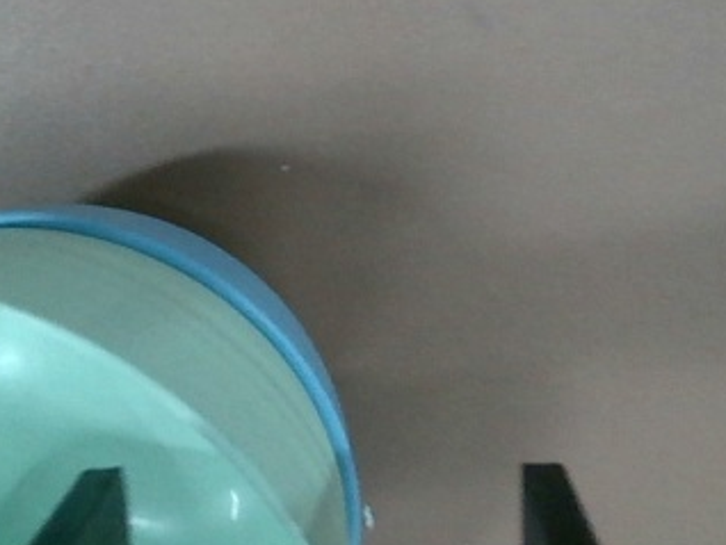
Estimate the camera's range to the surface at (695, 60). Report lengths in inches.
8.0
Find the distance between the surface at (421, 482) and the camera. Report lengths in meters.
0.245
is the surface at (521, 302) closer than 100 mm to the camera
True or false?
False
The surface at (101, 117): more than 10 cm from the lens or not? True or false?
True
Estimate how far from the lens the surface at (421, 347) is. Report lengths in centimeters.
23.3
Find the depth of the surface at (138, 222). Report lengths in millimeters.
197
